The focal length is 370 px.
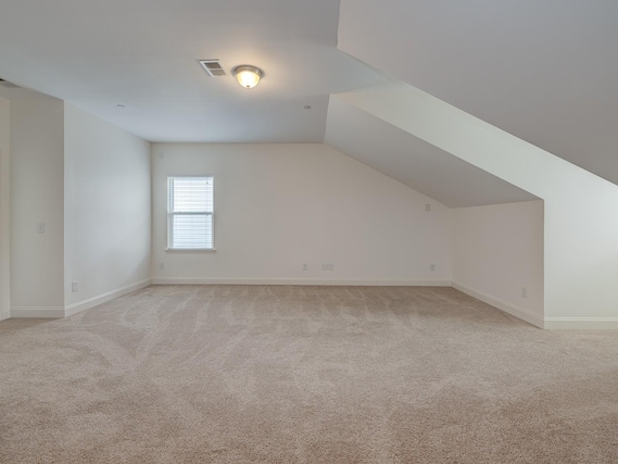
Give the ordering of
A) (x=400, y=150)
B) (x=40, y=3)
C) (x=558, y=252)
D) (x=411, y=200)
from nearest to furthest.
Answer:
(x=40, y=3) → (x=558, y=252) → (x=400, y=150) → (x=411, y=200)

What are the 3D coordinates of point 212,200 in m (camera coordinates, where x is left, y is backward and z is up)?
(1.81, -6.85, 0.59)

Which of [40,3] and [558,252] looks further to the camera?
[558,252]

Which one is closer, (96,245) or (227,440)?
(227,440)

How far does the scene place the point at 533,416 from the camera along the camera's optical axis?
2.14 meters

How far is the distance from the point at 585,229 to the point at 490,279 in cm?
149

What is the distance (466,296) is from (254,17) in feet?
16.3

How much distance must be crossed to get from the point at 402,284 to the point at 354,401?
469 cm

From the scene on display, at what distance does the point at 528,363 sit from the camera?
2.98 meters

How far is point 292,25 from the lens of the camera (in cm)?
273

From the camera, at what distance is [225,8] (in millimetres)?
2486

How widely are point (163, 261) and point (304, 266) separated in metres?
2.64

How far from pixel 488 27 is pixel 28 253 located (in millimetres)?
5194

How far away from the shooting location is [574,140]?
8.56 ft

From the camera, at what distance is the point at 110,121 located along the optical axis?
5330mm

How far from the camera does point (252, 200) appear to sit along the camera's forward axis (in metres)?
6.82

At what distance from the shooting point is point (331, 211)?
683 cm

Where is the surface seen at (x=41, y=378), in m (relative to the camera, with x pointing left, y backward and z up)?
(1.94, -2.66, -1.06)

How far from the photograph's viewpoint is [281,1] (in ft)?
7.96

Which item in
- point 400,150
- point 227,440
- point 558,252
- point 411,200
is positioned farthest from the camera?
point 411,200

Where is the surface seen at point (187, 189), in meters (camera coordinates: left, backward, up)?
(2.29, -6.90, 0.80)

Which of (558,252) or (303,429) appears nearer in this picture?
(303,429)

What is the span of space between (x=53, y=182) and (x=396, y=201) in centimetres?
528
